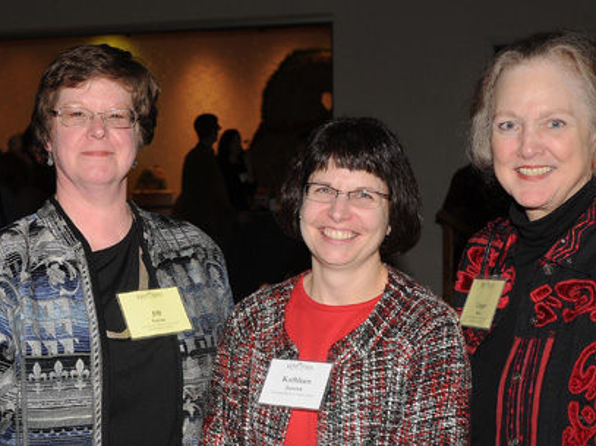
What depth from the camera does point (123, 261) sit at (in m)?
2.11

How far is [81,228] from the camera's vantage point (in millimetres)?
2068

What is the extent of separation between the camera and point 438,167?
24.2ft

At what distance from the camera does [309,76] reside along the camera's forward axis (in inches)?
327

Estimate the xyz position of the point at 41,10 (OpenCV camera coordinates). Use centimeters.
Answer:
(-256, -213, 785)

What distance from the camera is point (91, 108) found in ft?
6.56

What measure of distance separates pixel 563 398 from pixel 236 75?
7.20m

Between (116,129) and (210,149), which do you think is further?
(210,149)

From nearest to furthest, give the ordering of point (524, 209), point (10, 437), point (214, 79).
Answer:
point (10, 437), point (524, 209), point (214, 79)

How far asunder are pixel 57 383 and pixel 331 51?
6.14 meters

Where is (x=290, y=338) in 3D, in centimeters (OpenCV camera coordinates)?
(-2, 27, 193)

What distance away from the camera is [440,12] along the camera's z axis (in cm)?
724

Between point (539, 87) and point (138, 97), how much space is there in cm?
100

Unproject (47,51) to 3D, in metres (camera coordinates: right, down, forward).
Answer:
(-2.76, -1.90, 8.68)

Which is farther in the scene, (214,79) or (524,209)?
(214,79)

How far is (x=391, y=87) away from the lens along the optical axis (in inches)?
291

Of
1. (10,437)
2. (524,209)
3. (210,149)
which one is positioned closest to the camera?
(10,437)

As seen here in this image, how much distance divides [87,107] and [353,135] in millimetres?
669

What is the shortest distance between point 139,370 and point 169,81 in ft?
23.0

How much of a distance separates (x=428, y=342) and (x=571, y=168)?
58cm

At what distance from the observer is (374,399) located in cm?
181

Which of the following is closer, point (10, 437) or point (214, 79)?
point (10, 437)

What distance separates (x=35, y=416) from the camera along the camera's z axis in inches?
73.5
